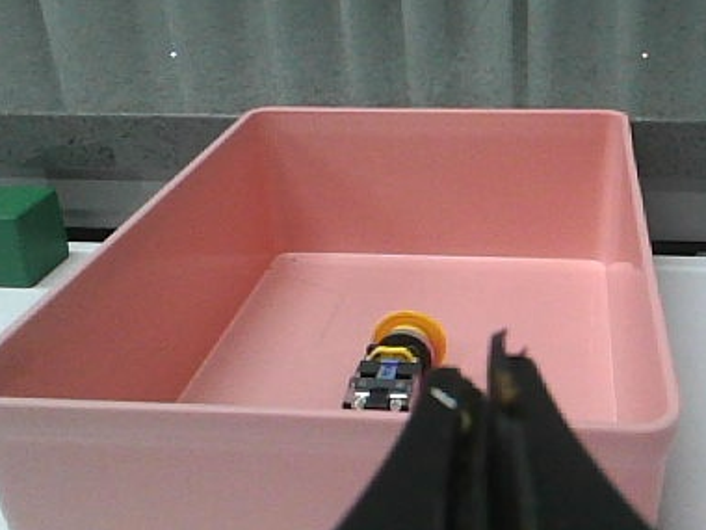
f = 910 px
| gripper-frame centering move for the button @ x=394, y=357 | 38 millimetres left; 153 millimetres down |
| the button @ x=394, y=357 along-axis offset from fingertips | 269 millimetres |
